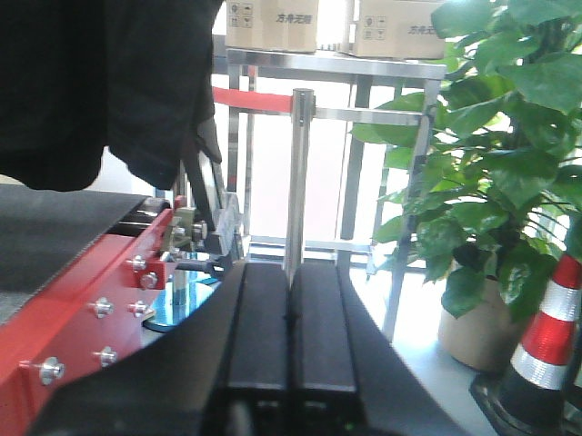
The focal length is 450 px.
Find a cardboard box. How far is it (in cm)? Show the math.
Location: (261, 24)
Edges: (227, 25), (316, 25)
Apparent size = 316 - 227 = 89 px
Actual size ~ 24.4 cm
Depth = focal length * actual size / apparent size = 450 * 24.4 / 89 = 123.4 cm
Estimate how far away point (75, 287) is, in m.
0.378
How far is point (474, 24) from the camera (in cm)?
116.1
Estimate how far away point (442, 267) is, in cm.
138.4
